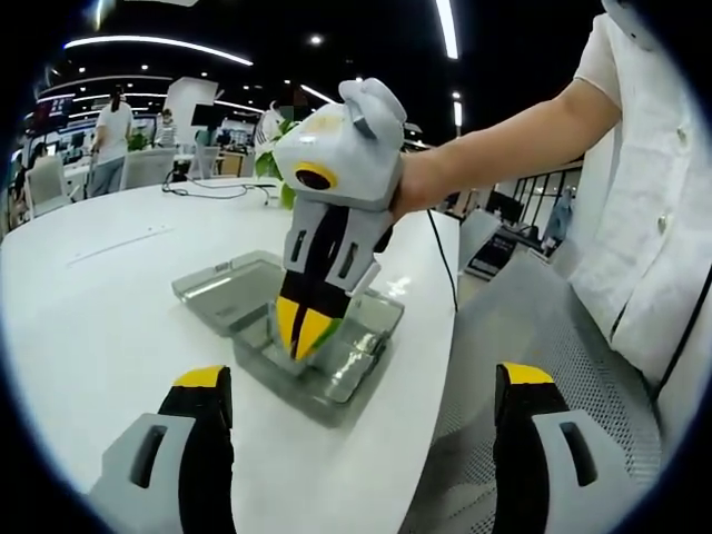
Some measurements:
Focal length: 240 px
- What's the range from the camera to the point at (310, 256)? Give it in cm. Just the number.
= 17.6
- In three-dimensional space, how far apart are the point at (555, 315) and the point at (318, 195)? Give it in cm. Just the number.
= 27.1
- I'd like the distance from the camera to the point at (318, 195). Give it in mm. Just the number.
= 165
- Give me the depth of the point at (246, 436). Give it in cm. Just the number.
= 12.8
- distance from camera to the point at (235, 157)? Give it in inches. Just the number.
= 151.8
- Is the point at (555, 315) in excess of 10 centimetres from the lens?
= Yep
